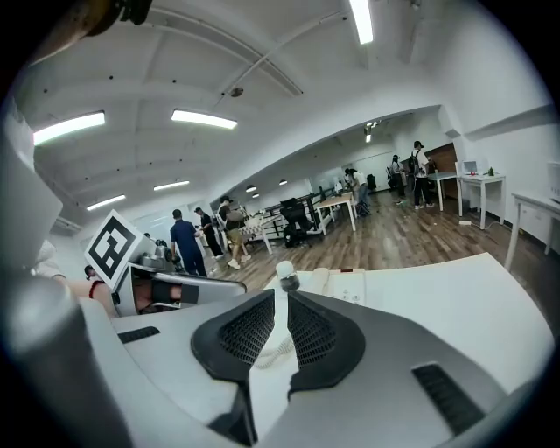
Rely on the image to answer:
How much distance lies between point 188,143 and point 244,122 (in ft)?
5.906

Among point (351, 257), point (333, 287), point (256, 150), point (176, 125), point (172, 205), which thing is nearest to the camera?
point (333, 287)

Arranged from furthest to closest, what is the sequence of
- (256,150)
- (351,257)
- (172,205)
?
1. (172,205)
2. (256,150)
3. (351,257)

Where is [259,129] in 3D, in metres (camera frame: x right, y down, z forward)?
(-0.570, -2.750, 3.172)

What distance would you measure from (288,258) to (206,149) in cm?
443.0

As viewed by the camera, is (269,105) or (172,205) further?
(172,205)

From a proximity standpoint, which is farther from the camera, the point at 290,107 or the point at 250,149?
the point at 250,149

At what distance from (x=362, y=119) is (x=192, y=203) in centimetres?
632.7

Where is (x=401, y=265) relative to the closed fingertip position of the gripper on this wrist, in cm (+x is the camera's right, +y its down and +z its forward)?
(141.8, 39.0, 108.0)

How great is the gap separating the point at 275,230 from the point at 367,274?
393.7 cm

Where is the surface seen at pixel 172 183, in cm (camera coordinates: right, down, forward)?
(-374.7, -154.9, 376.4)

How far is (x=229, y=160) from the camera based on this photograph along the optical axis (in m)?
4.172

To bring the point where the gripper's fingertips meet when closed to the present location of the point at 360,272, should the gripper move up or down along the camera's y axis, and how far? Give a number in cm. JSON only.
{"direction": "down", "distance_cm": 7.7}

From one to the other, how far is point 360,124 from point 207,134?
12.949 ft

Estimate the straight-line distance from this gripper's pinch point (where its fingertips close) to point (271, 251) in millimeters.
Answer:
3128

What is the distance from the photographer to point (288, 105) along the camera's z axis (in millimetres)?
2540

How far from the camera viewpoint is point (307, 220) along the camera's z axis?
2639 millimetres

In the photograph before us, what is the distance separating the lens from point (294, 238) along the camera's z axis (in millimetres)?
2936

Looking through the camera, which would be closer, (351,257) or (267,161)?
(351,257)

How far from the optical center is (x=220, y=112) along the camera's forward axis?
7.914ft

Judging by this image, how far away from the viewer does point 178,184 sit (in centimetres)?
399.1

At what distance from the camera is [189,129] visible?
260.5 cm

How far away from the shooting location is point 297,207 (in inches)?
97.98

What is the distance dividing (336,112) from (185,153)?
14.905 feet

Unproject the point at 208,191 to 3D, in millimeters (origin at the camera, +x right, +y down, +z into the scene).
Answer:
(-3271, -1671, 5544)

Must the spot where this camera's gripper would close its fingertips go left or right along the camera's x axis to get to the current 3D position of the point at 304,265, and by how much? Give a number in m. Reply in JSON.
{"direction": "right", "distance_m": 0.400}

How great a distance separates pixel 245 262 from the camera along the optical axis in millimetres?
3121
